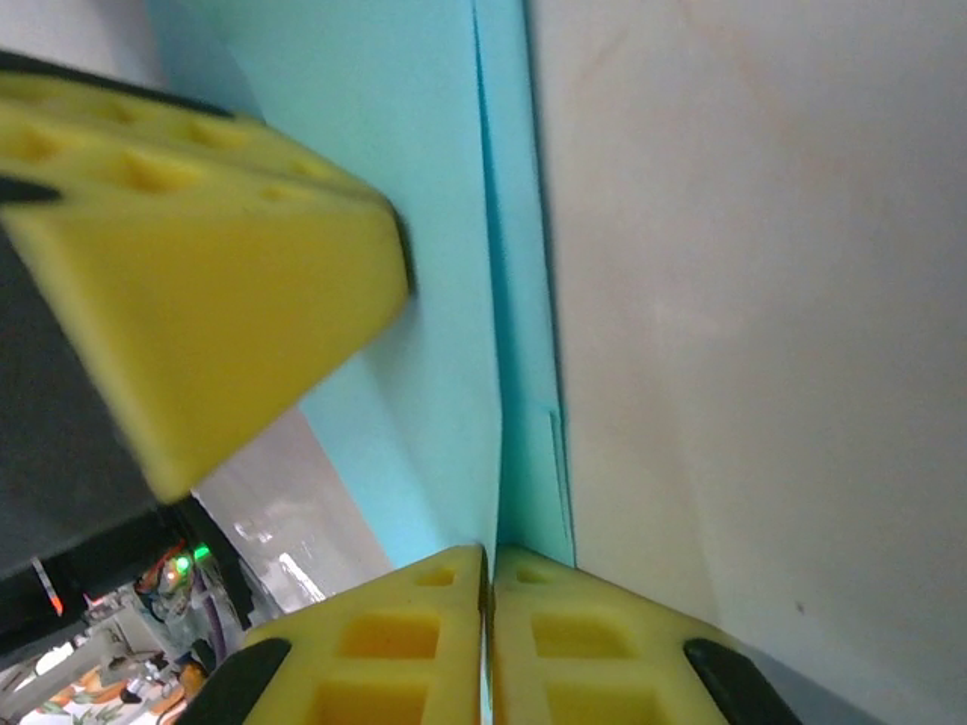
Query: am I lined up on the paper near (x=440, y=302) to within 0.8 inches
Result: no
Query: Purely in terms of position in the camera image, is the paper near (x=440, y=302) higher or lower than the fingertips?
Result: higher
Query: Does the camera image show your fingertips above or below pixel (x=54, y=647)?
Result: above
